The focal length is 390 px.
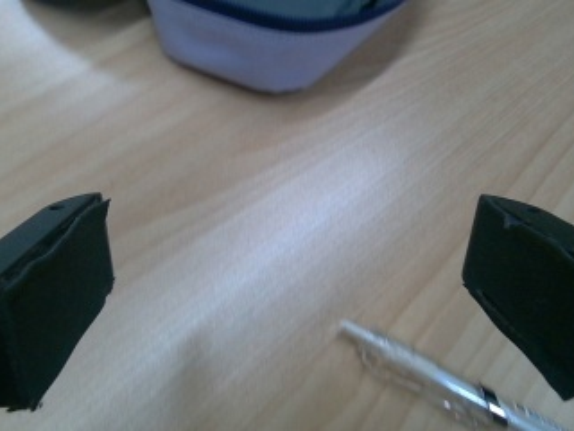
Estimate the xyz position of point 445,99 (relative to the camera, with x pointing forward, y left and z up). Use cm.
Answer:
(22.1, -8.8, 6.4)

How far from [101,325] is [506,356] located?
16.2cm

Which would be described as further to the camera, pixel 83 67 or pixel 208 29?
pixel 83 67

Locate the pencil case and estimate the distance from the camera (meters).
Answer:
[269,45], 0.184 meters

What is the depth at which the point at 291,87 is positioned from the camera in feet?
0.663

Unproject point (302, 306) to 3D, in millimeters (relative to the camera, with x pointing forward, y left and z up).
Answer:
(162, -6, -38)

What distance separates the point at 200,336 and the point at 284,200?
72 millimetres

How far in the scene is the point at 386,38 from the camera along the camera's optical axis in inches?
9.48

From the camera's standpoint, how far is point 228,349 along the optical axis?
15.1 centimetres

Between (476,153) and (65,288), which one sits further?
(476,153)

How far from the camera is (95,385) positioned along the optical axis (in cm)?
14.1

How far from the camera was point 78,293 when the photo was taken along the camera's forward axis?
75 millimetres

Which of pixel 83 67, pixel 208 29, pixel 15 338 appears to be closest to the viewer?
pixel 15 338

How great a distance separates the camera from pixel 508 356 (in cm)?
16.0

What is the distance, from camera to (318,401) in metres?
0.146

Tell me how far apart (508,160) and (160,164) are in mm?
176

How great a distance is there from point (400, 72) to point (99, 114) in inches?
6.67

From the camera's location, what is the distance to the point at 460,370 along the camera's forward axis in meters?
0.156
